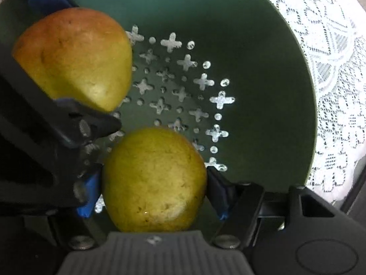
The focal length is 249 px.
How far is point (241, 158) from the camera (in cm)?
16.3
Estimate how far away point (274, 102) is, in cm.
14.6
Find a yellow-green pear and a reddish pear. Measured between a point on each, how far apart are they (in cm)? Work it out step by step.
Yellow-green pear: pixel (155, 180), depth ≈ 10.9 cm
Reddish pear: pixel (74, 57), depth ≈ 10.1 cm
Offset in the image plane ≈ 6.4 cm
Depth offset = 10.9 - 10.1 = 0.8 cm
Straight-line distance = sqrt(offset in the image plane^2 + depth offset^2) = sqrt(6.4^2 + 0.8^2) = 6.4 cm
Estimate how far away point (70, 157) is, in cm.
8.0
